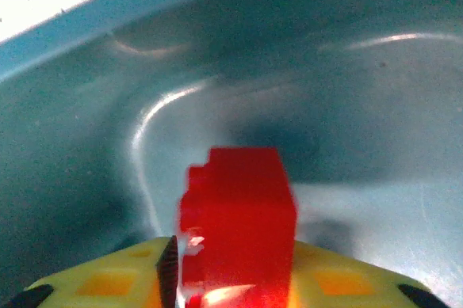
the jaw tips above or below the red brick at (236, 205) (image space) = below
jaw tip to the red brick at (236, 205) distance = 0.035 metres
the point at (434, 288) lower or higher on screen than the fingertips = lower
